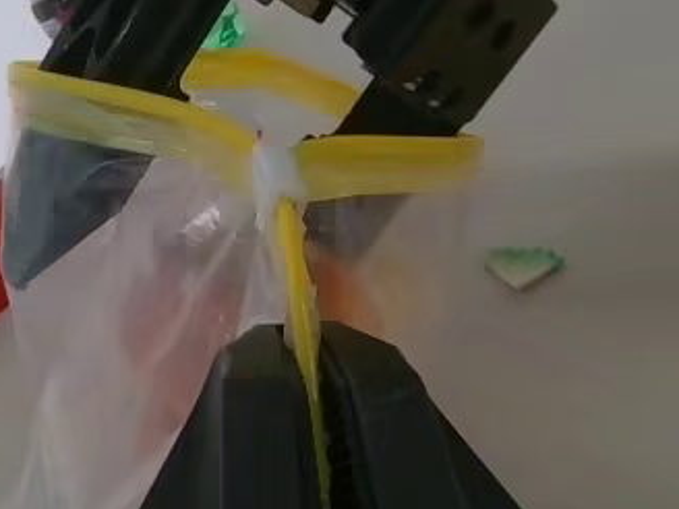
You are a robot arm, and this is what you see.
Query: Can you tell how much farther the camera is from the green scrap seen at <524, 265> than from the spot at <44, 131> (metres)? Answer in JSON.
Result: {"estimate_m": 0.108}
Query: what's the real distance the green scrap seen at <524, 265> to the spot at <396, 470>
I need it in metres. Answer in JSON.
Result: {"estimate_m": 0.199}
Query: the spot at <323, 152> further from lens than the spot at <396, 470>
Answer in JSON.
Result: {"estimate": true}
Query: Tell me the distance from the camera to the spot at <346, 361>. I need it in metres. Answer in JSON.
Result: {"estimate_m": 0.081}
